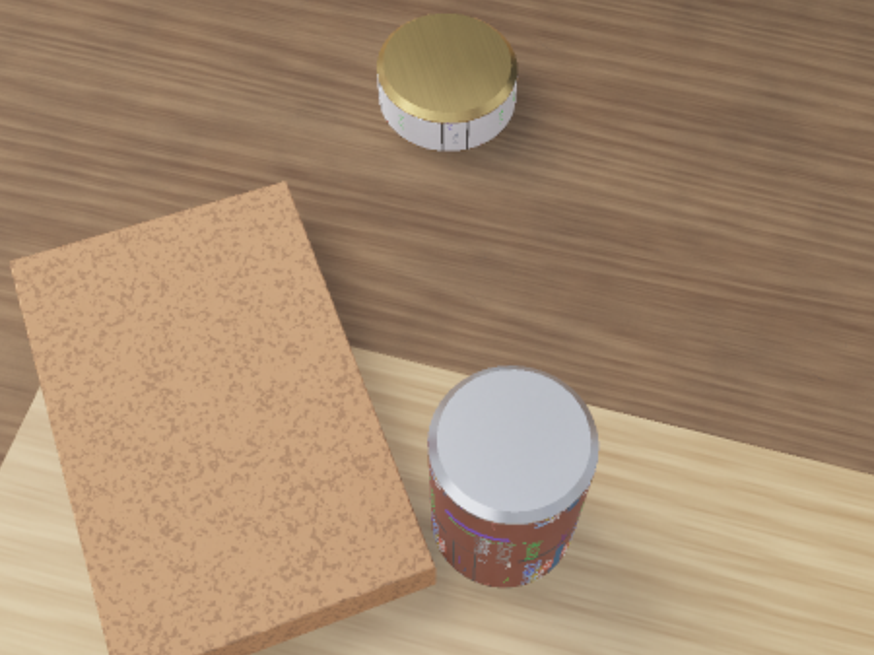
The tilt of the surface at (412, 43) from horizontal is 0°.
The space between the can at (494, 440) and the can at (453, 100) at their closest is 7.8 inches.
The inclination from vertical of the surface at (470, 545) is 0°.
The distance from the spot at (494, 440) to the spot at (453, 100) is 10.3 inches.
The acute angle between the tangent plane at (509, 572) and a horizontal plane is 90°.
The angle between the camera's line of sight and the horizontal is 61°.
